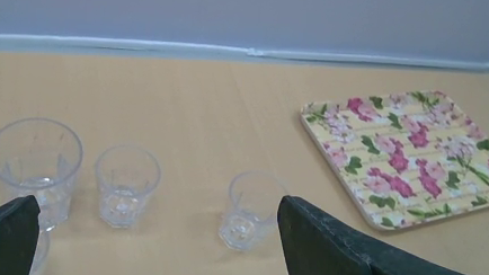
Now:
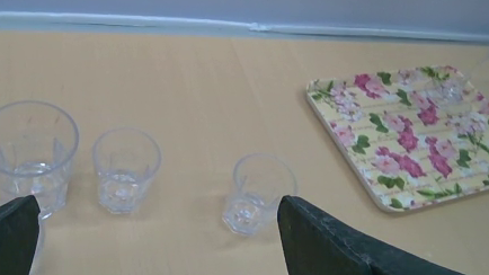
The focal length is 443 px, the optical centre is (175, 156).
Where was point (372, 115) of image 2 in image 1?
[364, 137]
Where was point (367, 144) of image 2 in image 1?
[359, 165]
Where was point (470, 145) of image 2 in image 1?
[459, 168]
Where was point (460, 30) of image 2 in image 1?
[449, 58]
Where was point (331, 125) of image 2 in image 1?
[325, 146]
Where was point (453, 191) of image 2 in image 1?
[442, 210]
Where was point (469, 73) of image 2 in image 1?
[458, 99]
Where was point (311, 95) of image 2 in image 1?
[305, 117]
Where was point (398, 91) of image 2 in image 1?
[389, 115]
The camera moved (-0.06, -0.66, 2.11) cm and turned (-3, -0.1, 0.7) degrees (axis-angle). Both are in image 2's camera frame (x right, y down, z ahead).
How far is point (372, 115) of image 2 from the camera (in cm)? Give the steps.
Same point in image 1: (364, 137)
Lens distortion: small
Corrected for the turn = (364, 137) rotated by (3, 0.1, -0.7) degrees = (365, 111)
Parallax in x = 365 − 372 = -7 px, too small to triangulate
Depth ≈ 60.7 cm
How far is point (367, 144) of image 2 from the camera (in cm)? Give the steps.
Same point in image 1: (359, 165)
Lens distortion: small
Corrected for the turn = (359, 165) rotated by (3, 0.1, -0.7) degrees = (360, 140)
Parallax in x = 360 − 367 = -7 px, too small to triangulate
Depth ≈ 57.1 cm
